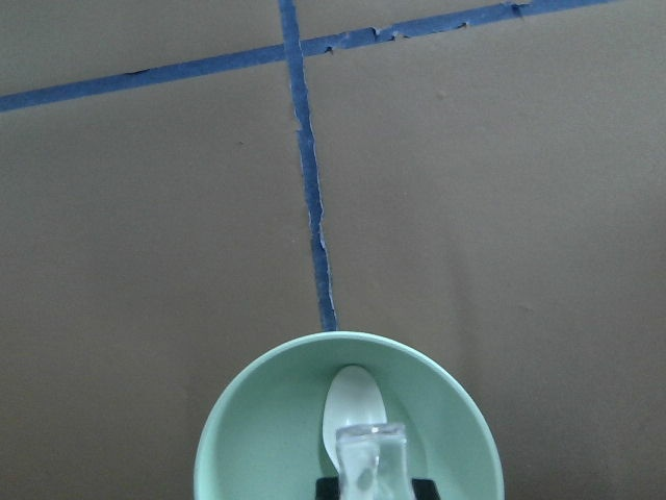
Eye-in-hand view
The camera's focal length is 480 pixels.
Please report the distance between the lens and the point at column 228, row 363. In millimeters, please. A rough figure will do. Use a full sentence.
Looking through the camera, the point at column 228, row 363 is about 277 mm away.
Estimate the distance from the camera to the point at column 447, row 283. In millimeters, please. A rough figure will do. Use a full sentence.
The point at column 447, row 283 appears at a camera distance of 267 mm.
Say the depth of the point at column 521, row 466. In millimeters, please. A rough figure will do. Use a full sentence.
The point at column 521, row 466 lies at roughly 258 mm from the camera.
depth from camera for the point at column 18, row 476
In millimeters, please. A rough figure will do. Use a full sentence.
From where the picture was taken, the point at column 18, row 476 is about 287 mm away.
